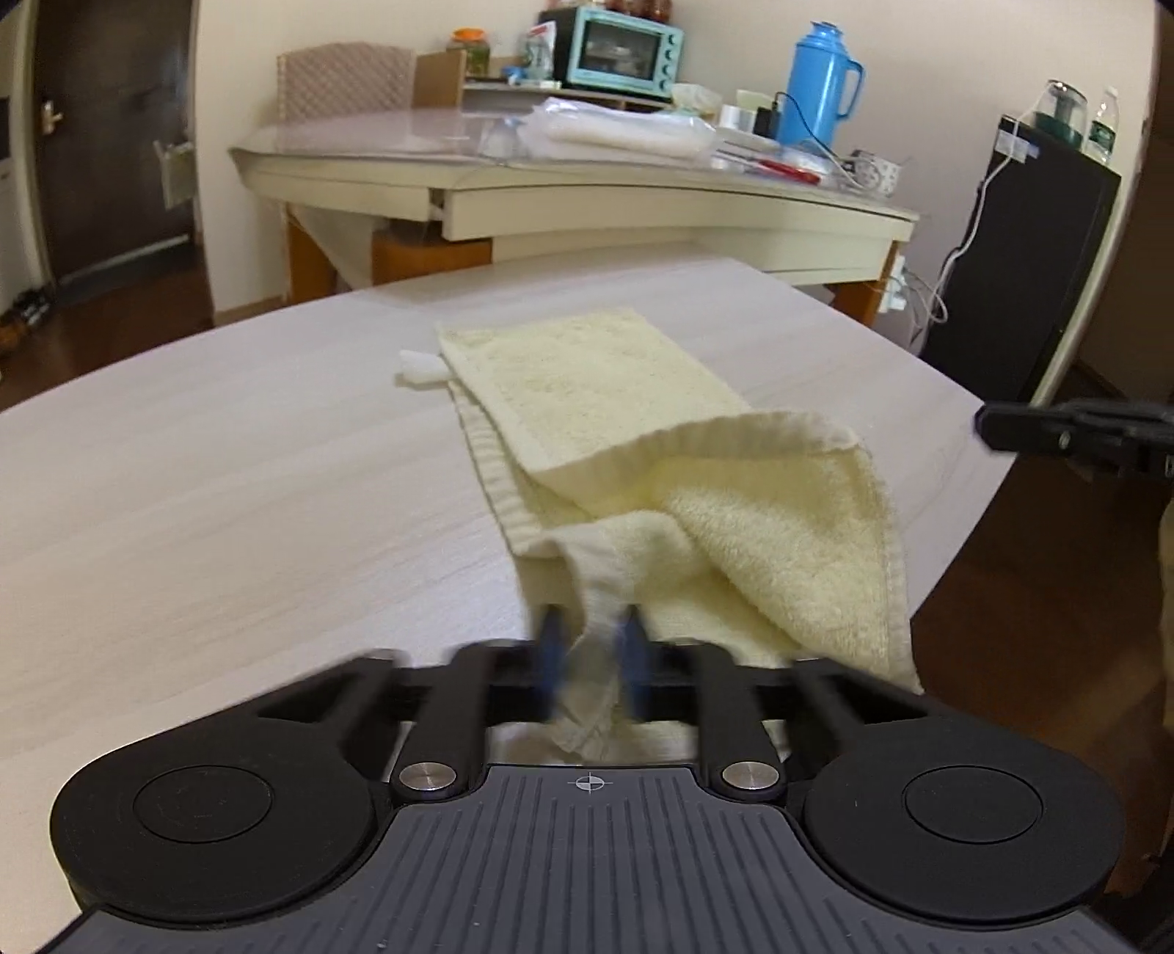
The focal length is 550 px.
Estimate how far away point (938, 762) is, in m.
0.05
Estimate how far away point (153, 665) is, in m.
0.13
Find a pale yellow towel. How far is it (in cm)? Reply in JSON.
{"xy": [615, 410], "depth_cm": 26.8}
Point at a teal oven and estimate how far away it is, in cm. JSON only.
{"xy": [620, 48], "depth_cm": 140.0}
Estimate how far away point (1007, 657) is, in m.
1.00
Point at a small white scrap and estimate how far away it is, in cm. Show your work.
Pixel: (420, 368)
Opposite edges: (400, 368), (450, 368)
Apparent size = 450 − 400 = 50 px
True size ≈ 2.7 cm
Depth = focal length × true size ÷ apparent size = 550 × 2.7 ÷ 50 = 29.7 cm
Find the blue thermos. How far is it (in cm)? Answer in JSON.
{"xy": [814, 84], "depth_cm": 83.4}
